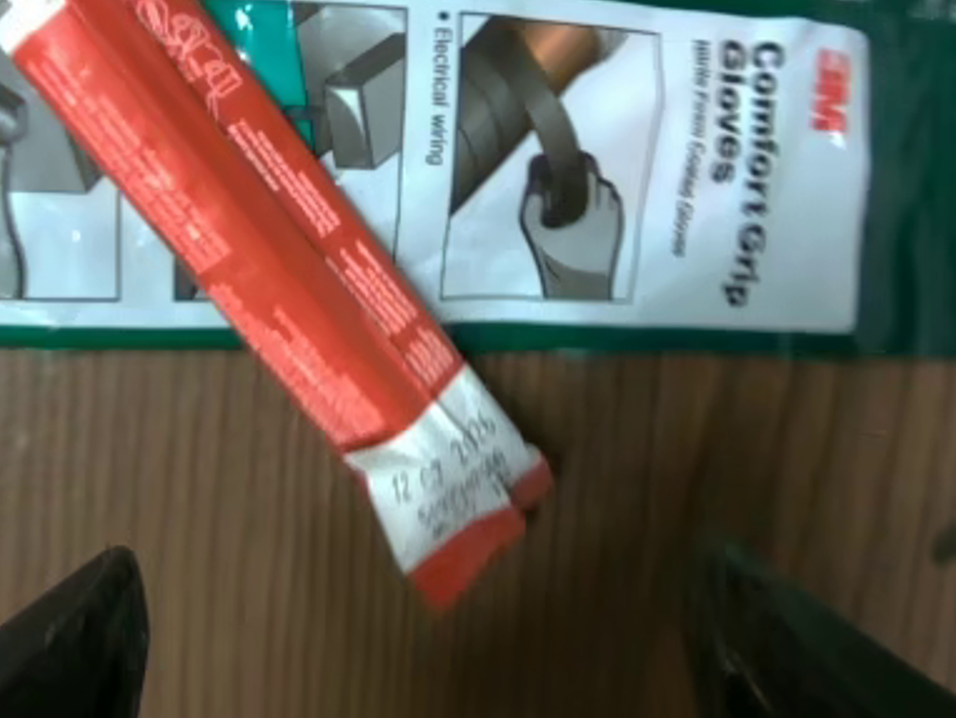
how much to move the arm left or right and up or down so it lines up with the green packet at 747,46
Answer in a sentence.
In the wrist camera view, aligning the jaws with the green packet at 747,46 takes a move of 2.6 inches to the right and 2.1 inches up.
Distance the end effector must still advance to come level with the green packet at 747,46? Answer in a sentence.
Projected onto the approach axis, the distance from the fingertips to the green packet at 747,46 comes to 3.4 inches.
